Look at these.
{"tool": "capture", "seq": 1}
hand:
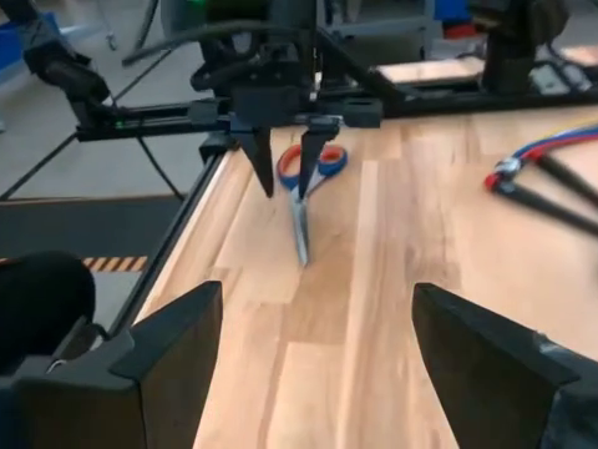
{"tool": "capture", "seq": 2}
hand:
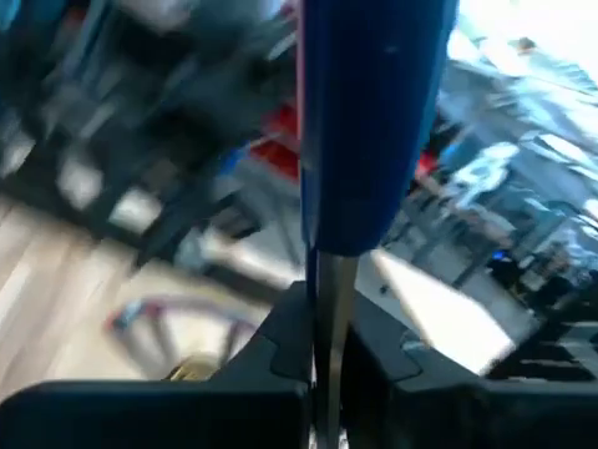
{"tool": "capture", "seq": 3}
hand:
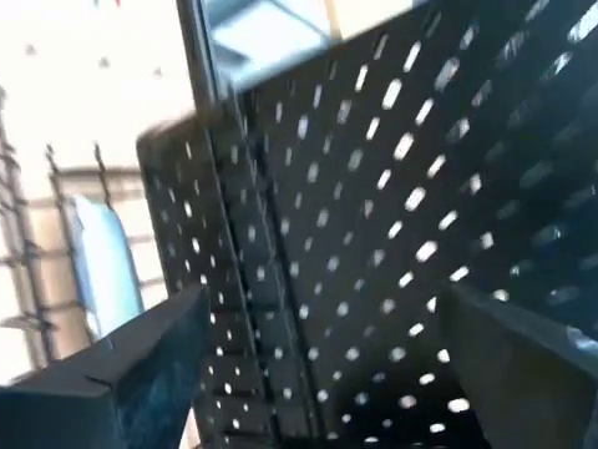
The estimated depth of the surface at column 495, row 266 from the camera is 17.9 centimeters.
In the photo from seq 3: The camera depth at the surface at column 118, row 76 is 31.2 centimeters.
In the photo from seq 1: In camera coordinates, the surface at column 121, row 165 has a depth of 208.4 centimeters.
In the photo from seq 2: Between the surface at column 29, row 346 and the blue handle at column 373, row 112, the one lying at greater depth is the surface at column 29, row 346.
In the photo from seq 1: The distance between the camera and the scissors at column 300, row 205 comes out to 42.2 centimeters.
